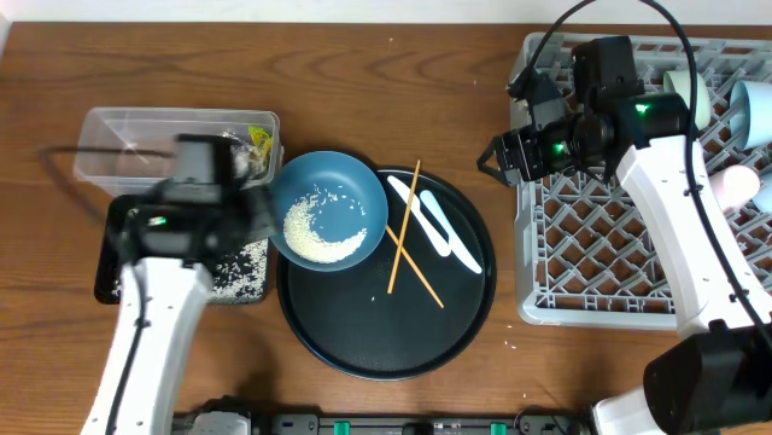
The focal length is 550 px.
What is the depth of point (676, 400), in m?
0.45
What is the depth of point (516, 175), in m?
0.69
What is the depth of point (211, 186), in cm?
54.1
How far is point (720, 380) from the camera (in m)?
0.41
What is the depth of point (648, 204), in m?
0.50
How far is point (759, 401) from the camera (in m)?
0.45
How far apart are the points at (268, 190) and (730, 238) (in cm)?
49.5
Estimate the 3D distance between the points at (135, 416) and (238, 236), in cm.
25.0
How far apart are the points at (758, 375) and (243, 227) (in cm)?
51.9
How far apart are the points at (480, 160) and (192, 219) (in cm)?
40.2
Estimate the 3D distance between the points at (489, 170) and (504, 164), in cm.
5.4
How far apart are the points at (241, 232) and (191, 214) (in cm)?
14.0
